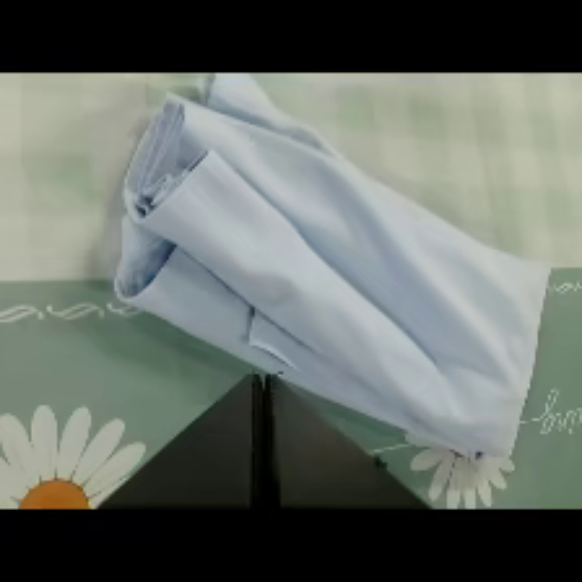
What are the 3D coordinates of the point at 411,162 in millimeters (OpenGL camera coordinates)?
(114, 112, -505)

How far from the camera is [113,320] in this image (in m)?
0.367

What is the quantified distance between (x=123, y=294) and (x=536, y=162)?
0.418m

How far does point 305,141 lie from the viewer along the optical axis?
0.441 meters

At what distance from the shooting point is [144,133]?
1.297 feet

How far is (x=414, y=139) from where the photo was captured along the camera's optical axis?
0.510m

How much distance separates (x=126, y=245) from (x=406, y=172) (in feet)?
0.793

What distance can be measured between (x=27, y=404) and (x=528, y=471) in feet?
1.309

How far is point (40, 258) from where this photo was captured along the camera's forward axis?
35.3 cm

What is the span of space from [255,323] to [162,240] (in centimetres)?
7.8

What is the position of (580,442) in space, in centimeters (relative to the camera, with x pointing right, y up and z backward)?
(27.5, -12.6, -55.5)

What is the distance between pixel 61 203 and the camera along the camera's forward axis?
14.30 inches

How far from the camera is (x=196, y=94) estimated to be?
419mm

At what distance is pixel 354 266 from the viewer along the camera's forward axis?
1.350ft

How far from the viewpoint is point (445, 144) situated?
527mm

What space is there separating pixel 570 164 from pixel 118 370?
48.5cm

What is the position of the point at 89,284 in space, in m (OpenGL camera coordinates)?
(-0.106, 0.010, -0.364)

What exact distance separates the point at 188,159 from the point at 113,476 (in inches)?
7.75
